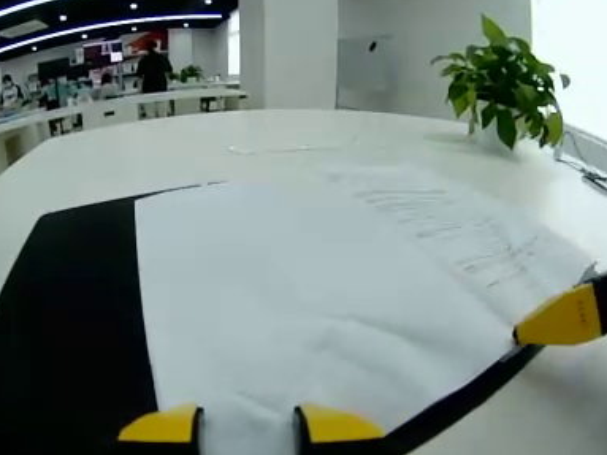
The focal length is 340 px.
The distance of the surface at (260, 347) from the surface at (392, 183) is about 27.2 cm.
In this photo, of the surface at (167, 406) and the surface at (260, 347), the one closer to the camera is the surface at (167, 406).
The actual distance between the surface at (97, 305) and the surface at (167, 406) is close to 8.9 cm.
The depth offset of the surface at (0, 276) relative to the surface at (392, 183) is -19.2 cm.
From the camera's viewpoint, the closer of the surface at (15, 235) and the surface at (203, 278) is the surface at (203, 278).
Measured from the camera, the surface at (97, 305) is 16.5 cm away.
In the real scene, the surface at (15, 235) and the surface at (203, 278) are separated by 22.0 cm, point to point.
